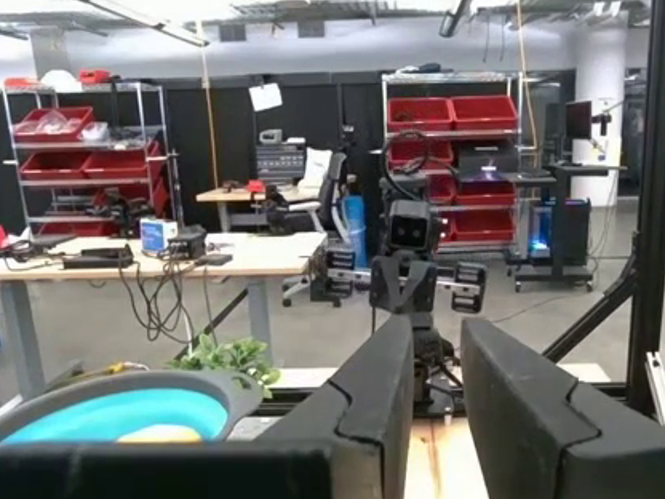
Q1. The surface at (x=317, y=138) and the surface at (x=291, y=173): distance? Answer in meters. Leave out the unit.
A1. 0.49

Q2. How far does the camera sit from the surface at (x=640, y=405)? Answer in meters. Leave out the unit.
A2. 0.76

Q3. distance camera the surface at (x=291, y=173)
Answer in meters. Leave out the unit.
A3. 4.76

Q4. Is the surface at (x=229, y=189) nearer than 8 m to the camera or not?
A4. yes

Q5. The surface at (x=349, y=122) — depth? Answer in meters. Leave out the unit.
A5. 4.83

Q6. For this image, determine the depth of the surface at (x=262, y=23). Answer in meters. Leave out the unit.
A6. 5.23

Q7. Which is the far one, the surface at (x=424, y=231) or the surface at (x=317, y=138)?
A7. surface at (x=317, y=138)

